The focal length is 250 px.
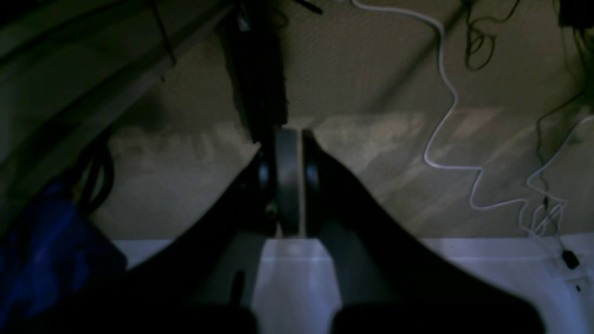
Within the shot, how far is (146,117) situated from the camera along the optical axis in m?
0.72

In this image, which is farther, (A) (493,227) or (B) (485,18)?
(A) (493,227)

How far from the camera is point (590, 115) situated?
715mm

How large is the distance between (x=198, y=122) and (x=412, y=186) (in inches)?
28.97

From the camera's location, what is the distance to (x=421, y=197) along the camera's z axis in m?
0.93

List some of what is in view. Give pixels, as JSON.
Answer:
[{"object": "cable", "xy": [445, 116]}]

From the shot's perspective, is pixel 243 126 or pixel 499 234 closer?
pixel 243 126

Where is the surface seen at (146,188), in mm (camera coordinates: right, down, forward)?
(-536, 75, 899)

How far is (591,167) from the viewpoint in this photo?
0.85 meters

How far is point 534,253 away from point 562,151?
554 millimetres

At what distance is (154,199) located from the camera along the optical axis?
3.072 ft

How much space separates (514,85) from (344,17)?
48.5 centimetres

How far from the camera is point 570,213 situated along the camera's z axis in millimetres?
1012

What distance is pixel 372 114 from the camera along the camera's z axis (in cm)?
70.6

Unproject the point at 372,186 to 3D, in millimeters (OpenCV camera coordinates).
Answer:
(261, 67, 893)

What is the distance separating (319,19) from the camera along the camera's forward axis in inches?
21.75

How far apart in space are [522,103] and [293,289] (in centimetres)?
97.3

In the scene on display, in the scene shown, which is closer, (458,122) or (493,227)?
(458,122)
